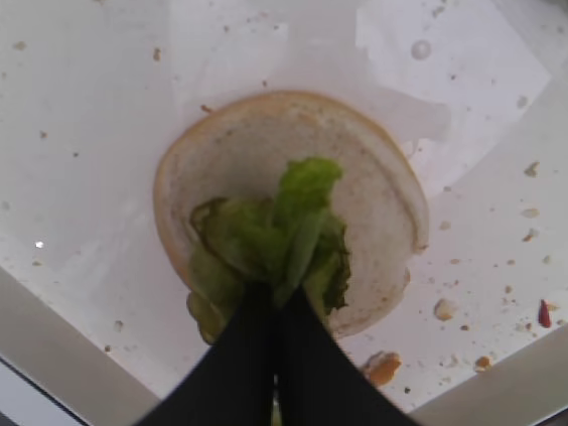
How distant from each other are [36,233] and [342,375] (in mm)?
151

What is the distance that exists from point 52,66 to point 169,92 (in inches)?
1.56

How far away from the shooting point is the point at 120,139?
0.171 meters

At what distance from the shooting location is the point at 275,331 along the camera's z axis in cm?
10.3

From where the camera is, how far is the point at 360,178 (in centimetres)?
15.8

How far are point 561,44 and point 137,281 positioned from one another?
0.554ft

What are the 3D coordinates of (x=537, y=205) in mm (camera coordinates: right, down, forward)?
(87, -3, 172)

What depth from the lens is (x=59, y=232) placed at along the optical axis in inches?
7.39

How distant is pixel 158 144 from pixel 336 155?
6.3cm

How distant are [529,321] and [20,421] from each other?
228 millimetres

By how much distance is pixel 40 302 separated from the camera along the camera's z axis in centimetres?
20.1

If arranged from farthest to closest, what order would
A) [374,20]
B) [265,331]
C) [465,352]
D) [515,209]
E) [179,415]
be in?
[465,352] → [515,209] → [374,20] → [265,331] → [179,415]

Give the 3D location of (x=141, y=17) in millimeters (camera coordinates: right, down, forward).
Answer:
(-45, -62, 154)

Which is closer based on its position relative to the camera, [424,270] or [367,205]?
[367,205]

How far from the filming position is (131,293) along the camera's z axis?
0.198m

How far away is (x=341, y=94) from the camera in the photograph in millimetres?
160

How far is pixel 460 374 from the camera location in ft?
0.670

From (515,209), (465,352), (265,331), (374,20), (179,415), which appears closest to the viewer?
(179,415)

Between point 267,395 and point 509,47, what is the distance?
0.126 metres

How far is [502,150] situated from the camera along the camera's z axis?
0.165 metres

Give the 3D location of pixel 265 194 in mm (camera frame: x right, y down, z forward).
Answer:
(-6, -6, 163)

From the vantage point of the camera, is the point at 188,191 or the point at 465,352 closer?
the point at 188,191

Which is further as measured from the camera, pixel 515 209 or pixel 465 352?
pixel 465 352
